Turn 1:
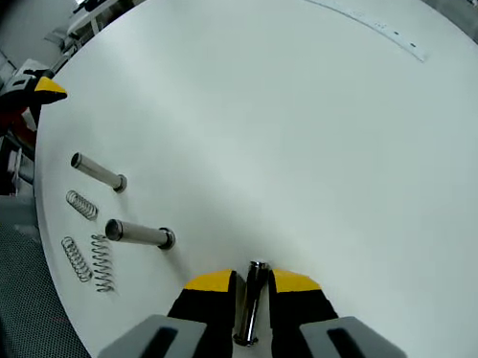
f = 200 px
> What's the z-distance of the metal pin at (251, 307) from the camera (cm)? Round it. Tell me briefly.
That's 11 centimetres.
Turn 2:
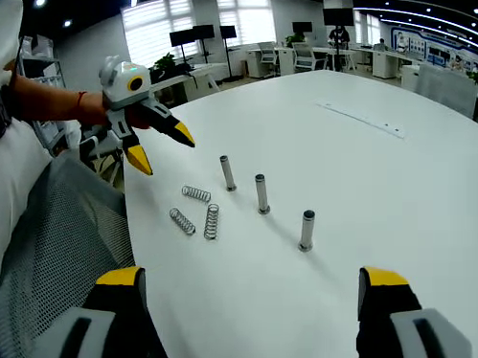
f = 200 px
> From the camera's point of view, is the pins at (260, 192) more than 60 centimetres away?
No.
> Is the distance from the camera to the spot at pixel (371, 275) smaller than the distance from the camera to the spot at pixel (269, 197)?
Yes.
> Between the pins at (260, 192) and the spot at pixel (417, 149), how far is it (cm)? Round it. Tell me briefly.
The distance is about 38 centimetres.
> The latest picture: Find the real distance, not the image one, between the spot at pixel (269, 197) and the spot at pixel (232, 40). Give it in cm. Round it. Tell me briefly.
About 517 centimetres, straight-line.
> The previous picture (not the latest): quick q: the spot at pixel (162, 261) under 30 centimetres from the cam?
Yes.
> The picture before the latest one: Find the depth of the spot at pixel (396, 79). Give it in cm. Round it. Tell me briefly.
16 centimetres from the camera.
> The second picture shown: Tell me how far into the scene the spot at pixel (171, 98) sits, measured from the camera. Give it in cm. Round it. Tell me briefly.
The depth is 359 centimetres.
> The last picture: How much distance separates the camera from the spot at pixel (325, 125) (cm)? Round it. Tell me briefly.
Its depth is about 45 centimetres.
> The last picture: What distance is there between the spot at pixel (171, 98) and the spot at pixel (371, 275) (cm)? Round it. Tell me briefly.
They're about 410 centimetres apart.
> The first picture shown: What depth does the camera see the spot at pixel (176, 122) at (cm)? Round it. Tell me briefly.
It's roughly 18 centimetres from the lens.
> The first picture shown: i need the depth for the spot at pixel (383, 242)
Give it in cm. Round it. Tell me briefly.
Looks like 12 centimetres.
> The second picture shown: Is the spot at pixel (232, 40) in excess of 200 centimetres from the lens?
Yes.
